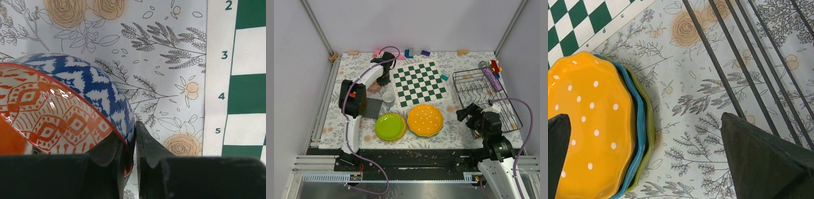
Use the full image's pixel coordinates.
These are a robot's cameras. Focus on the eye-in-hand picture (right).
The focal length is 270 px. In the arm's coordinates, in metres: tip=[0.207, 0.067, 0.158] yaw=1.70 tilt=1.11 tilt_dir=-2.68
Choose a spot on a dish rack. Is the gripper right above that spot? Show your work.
Dish rack: pixel (776, 29)
Where the gripper would land: (730, 120)
Gap right in the image ~ 0.050 m
Gap up in the image ~ 0.089 m
Image right, in the arm's axes = (cos(yaw), sin(yaw)) = (cos(1.70), sin(1.70)) = (-0.129, 0.992)
Image up, in the arm's axes = (-sin(yaw), cos(yaw)) = (-0.992, -0.129)
Move = gap right * image right + gap up * image up = 0.050 * (-0.129, 0.992) + 0.089 * (-0.992, -0.129) = (-0.095, 0.038) m
Target = tip + move = (0.207, 0.067) + (-0.095, 0.038) = (0.112, 0.105) m
Length of the move = sqrt((-0.095)**2 + 0.038**2) = 0.102 m
Lined up (within 0.02 m)? 0.102 >= 0.02, so no
